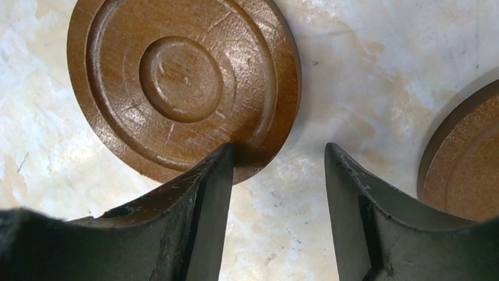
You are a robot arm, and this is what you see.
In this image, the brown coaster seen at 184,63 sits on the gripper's left.
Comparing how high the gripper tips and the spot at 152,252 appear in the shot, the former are higher.
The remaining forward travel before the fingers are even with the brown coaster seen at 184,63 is 0.026m.
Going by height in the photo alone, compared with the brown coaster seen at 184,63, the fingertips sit lower.
